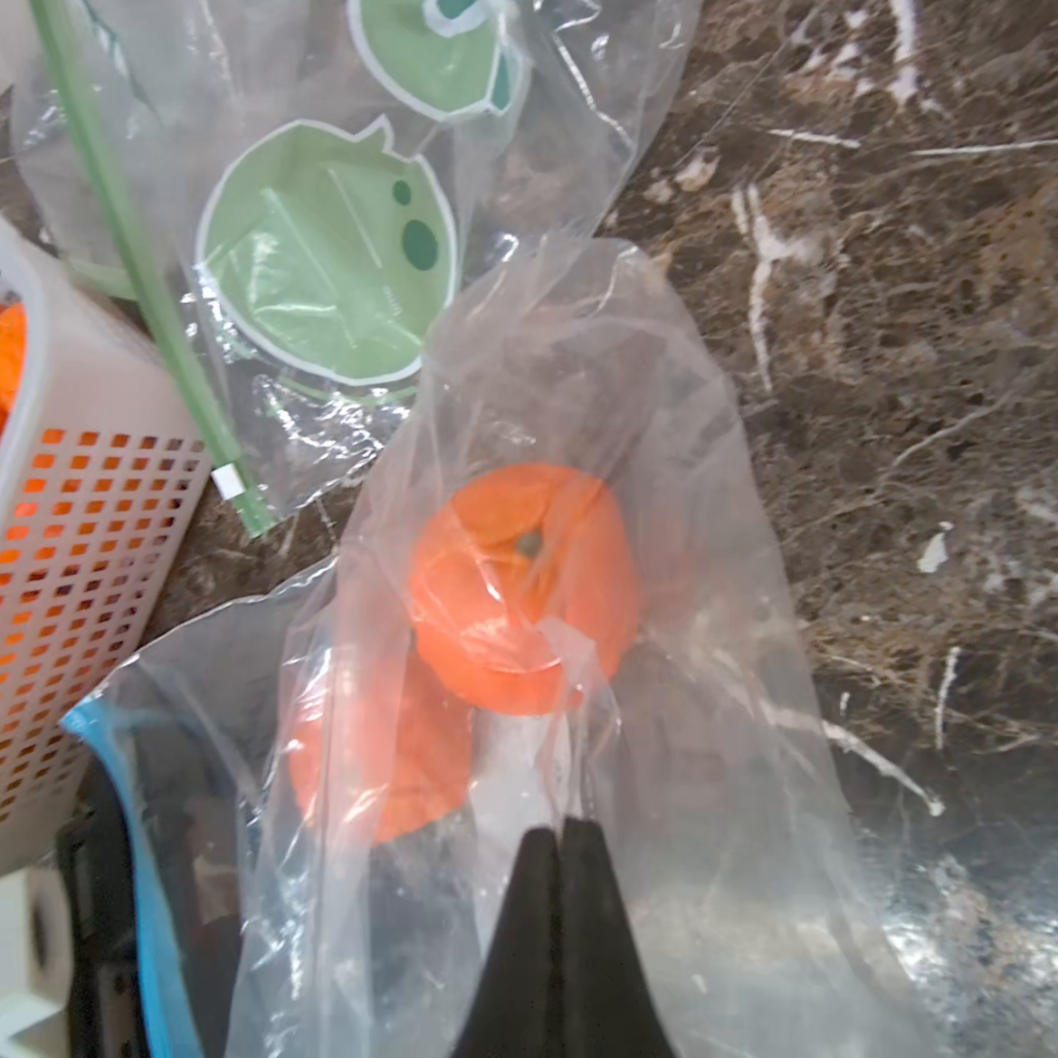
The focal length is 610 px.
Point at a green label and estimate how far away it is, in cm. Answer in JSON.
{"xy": [326, 241], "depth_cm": 23.7}
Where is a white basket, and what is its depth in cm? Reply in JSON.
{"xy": [97, 482], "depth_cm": 26.3}
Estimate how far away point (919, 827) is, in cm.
17.5
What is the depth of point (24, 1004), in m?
0.160
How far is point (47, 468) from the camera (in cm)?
23.6
